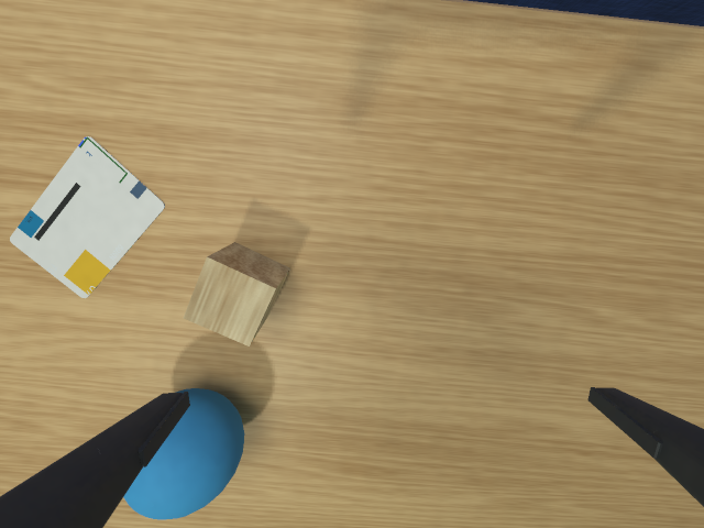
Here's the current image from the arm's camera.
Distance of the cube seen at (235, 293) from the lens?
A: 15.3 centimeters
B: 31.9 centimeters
A
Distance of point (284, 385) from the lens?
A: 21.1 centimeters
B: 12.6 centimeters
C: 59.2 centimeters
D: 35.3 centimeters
A
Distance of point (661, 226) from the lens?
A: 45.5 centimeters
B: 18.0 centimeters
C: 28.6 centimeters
B
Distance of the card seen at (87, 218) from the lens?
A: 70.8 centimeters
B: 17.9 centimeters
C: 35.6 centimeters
B
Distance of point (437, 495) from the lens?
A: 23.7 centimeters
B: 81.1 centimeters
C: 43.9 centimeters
A
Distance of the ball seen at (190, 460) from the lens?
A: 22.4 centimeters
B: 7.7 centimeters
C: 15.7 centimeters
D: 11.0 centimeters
C
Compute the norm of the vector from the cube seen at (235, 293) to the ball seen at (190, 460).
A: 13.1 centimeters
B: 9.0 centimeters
B
